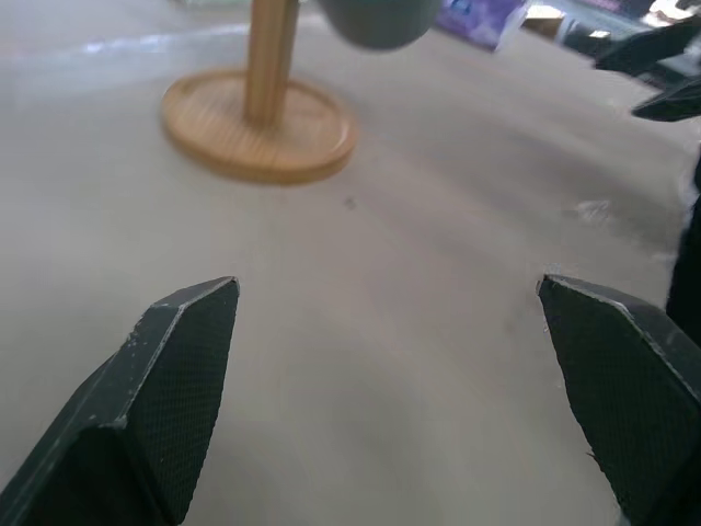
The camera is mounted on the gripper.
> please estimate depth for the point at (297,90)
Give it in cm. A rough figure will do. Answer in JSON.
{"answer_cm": 30}
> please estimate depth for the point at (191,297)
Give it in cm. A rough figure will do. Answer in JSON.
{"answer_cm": 8}
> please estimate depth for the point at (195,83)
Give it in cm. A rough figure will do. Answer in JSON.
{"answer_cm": 27}
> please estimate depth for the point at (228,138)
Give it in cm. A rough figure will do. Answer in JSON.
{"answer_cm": 23}
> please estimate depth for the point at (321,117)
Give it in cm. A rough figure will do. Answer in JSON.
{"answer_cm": 28}
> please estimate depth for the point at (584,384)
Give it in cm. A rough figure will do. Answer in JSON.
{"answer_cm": 8}
